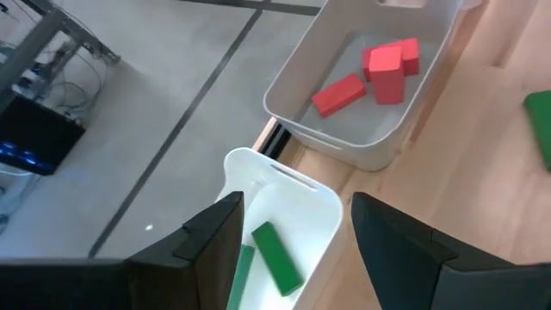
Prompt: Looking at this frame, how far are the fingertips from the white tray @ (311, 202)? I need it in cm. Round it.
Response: About 20 cm.

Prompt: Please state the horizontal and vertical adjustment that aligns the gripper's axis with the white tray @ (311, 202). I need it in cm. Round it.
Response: Right: 3 cm, down: 10 cm.

